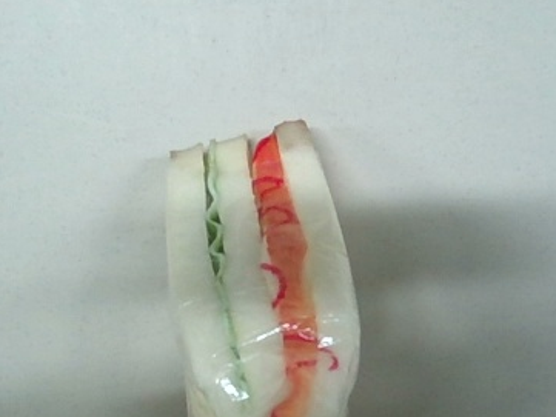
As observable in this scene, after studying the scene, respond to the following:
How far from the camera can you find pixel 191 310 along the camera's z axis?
0.151 m

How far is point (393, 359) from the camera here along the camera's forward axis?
226mm

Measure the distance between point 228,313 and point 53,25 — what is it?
120 millimetres

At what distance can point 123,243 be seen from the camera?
0.218 metres

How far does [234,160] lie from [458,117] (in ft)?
0.269

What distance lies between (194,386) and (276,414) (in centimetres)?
2.5

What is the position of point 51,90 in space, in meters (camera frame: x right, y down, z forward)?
(-0.075, -0.039, 0.210)

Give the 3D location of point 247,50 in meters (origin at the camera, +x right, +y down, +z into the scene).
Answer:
(-0.010, -0.053, 0.208)

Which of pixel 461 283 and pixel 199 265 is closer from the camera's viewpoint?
pixel 199 265

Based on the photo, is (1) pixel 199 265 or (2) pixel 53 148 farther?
(2) pixel 53 148

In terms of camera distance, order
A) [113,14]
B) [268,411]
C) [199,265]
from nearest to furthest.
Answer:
[268,411] < [199,265] < [113,14]

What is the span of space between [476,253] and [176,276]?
118mm

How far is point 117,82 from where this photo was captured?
21.0cm

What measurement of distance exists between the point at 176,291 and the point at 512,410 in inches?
6.11

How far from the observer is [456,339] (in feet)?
0.740

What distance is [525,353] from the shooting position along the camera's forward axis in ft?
0.744

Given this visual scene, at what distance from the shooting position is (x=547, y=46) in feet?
0.685

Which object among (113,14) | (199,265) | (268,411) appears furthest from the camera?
(113,14)

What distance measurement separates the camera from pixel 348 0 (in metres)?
0.206

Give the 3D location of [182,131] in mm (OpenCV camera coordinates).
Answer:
(-33, -26, 212)

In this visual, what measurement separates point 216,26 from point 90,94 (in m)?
0.048

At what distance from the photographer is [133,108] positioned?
0.692ft
